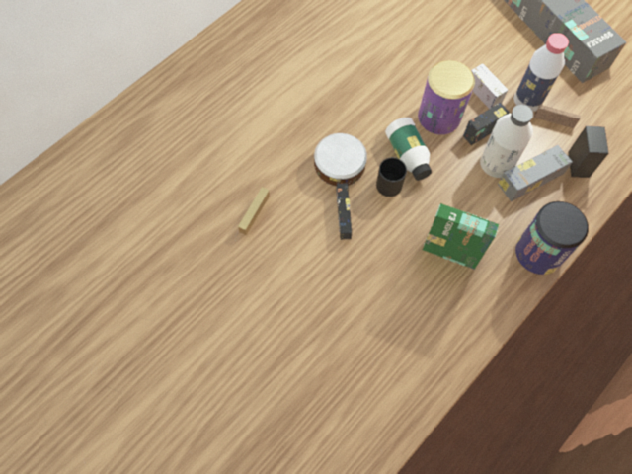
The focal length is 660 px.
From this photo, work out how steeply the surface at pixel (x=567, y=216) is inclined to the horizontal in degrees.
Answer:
0°.
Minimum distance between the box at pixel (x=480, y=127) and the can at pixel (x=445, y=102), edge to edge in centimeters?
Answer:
1.5 cm.
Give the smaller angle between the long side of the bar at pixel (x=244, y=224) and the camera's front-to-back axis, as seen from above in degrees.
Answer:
24°.
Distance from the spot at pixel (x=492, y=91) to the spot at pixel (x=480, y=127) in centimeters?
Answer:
8.3 cm.
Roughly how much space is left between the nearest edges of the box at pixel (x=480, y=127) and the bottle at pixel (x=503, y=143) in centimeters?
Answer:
2.1 cm.
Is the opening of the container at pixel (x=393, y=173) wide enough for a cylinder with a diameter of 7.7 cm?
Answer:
No.
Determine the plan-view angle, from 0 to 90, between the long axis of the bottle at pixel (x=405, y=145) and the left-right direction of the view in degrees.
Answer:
69°.
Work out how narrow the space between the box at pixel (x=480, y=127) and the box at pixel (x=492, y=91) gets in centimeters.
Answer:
1.5 cm.
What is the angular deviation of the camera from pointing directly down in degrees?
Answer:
24°.
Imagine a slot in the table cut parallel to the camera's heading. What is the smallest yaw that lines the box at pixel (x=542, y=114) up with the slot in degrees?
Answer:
73°.
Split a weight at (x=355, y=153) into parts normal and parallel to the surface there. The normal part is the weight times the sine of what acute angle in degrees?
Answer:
90°.
